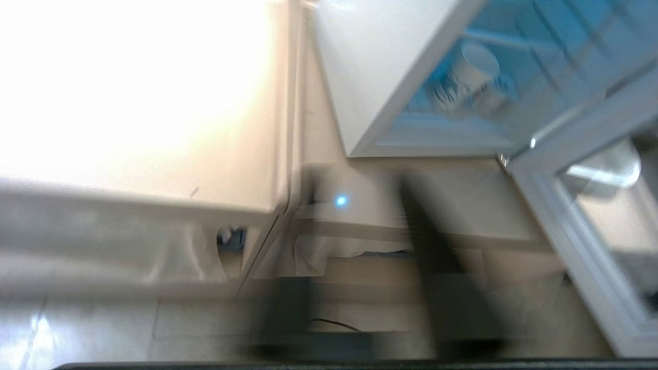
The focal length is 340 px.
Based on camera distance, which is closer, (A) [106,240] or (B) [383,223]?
(B) [383,223]

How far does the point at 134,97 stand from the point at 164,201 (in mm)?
170

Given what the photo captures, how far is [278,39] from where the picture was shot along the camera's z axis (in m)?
0.64

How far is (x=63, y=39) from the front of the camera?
1.611 feet

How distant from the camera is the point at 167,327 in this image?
1112mm

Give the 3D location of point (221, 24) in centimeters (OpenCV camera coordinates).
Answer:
(-19.3, -30.2, 61.0)

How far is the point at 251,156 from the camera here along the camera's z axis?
0.51 metres

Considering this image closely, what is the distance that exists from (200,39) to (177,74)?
3.61 inches

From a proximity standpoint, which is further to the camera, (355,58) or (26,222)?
(26,222)

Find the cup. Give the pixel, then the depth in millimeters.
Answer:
(470, 72), 553 millimeters

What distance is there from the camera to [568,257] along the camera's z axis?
608 mm

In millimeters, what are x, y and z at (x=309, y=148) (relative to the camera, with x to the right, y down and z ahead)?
(-30, -69, 554)

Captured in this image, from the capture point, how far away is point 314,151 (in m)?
0.56

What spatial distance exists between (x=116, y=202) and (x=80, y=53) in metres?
0.24

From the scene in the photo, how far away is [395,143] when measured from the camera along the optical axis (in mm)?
555

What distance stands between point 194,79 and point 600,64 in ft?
1.99

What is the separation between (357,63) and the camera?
497mm

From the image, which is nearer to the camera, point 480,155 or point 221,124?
point 221,124
